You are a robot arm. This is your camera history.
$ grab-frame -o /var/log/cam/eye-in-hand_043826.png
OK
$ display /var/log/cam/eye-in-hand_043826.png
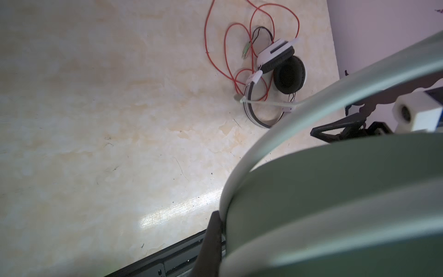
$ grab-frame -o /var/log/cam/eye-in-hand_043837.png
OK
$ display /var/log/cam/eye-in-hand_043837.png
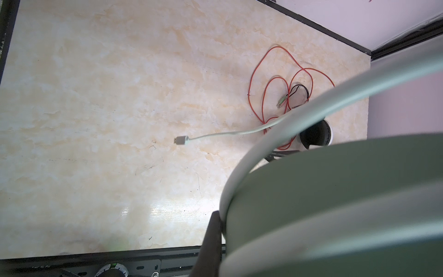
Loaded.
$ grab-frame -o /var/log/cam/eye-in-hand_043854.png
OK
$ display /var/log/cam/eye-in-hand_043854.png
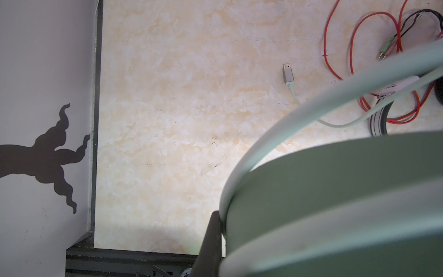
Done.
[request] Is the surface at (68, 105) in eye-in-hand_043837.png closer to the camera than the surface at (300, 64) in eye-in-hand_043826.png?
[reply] yep
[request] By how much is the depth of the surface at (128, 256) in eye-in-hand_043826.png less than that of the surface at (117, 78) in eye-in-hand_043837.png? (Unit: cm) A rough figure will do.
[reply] 5 cm
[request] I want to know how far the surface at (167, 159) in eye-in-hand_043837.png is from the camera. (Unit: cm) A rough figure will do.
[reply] around 40 cm
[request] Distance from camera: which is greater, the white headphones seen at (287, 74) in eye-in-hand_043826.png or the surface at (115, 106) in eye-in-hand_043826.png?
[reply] the white headphones seen at (287, 74) in eye-in-hand_043826.png
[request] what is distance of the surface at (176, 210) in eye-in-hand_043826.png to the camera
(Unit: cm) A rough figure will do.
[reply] around 35 cm
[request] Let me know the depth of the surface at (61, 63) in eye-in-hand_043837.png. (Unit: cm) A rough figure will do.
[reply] around 33 cm
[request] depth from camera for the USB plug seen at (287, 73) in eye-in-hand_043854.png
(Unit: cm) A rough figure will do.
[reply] around 34 cm
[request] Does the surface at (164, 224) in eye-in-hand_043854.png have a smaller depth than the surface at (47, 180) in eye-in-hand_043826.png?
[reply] nope
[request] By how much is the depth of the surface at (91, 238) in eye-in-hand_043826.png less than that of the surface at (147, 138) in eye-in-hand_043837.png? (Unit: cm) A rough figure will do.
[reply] 9 cm
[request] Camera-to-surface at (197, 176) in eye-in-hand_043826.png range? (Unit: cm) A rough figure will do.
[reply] around 38 cm
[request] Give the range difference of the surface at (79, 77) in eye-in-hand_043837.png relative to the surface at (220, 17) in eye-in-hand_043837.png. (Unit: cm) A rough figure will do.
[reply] around -11 cm
